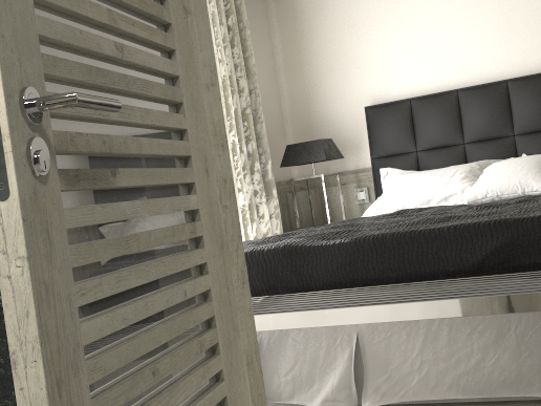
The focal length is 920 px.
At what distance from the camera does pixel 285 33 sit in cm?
771

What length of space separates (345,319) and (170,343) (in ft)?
5.31

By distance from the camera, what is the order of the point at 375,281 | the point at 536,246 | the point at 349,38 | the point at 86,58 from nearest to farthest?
the point at 86,58
the point at 536,246
the point at 375,281
the point at 349,38

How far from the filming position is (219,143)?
2532mm

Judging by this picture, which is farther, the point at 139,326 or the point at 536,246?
the point at 536,246

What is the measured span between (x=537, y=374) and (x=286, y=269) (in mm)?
1298

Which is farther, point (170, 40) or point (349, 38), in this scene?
point (349, 38)

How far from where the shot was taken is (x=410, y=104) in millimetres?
7039

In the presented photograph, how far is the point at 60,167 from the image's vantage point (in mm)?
1632

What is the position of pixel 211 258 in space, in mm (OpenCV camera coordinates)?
(-144, 137, 2313)

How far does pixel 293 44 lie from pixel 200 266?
561 centimetres

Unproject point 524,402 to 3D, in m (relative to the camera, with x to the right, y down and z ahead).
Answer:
(1.08, 0.85, 3.84)

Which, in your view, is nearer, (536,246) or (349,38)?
(536,246)

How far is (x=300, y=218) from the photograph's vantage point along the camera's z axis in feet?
25.5

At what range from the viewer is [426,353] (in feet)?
13.2

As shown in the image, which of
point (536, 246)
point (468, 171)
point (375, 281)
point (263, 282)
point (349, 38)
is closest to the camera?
point (536, 246)

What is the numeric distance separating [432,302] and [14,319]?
215 cm

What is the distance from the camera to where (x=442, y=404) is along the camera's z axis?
13.3 ft

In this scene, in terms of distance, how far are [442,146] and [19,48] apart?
5.66 m

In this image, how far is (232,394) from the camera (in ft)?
7.61

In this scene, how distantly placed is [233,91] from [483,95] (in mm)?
1896

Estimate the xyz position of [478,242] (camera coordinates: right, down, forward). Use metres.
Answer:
(0.90, 0.17, 3.89)

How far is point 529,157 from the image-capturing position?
581 cm
